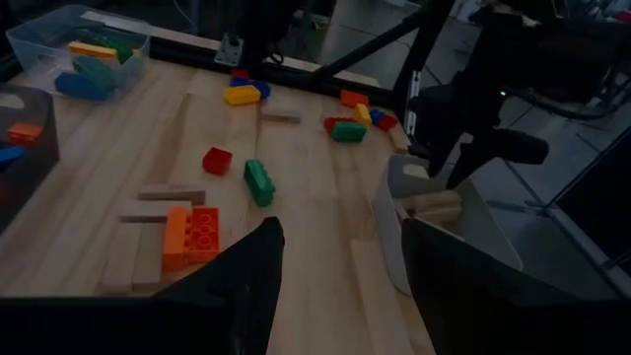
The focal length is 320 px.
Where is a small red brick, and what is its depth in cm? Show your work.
Position in the image: (218, 161)
Edges: (203, 157), (230, 166)
Apparent span = sqrt((230 - 203)^2 + (166 - 157)^2) = 28 px
True span ≈ 3.9 cm
Depth = focal length * true span / apparent span = 320 * 3.9 / 28 = 44.6 cm
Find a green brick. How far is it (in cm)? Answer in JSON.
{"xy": [258, 181], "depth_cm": 42.8}
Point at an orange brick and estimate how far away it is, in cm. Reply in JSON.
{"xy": [175, 238], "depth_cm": 33.1}
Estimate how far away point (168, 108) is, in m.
0.550
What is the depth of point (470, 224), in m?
0.462
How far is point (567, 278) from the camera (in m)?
1.893
